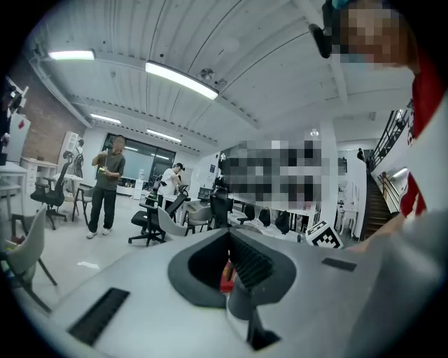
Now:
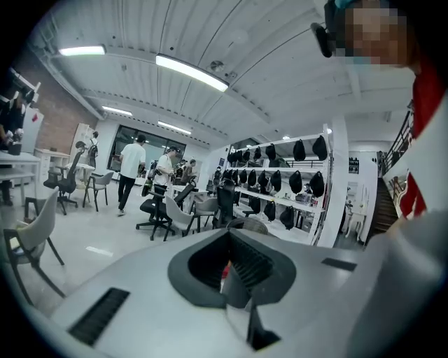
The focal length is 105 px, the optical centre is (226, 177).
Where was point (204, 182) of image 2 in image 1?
[195, 190]
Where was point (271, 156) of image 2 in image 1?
[261, 162]
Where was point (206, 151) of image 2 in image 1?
[196, 158]
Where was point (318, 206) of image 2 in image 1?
[311, 209]
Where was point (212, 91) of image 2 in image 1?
[202, 99]
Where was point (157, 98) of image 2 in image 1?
[146, 105]
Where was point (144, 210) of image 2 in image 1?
[136, 223]
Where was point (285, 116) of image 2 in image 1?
[273, 122]
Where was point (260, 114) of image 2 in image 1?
[249, 120]
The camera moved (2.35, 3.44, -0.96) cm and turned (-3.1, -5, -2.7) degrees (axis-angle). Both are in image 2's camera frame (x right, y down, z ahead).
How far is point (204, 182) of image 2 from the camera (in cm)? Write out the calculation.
Match in image 1: (195, 190)
Lens distortion: small
Without the rotation = (195, 190) rotated by (3.1, 5, 2.7) degrees = (204, 183)
Disparity in y = 183 - 182 = 1 px, too small to triangulate
Estimated depth ≈ 489.6 cm
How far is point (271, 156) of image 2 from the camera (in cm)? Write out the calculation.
Match in image 1: (261, 162)
Lens distortion: small
Without the rotation = (261, 162) rotated by (3.1, 5, 2.7) degrees = (273, 157)
Disparity in x = 273 - 271 = 2 px, too small to triangulate
Estimated depth ≈ 149.4 cm
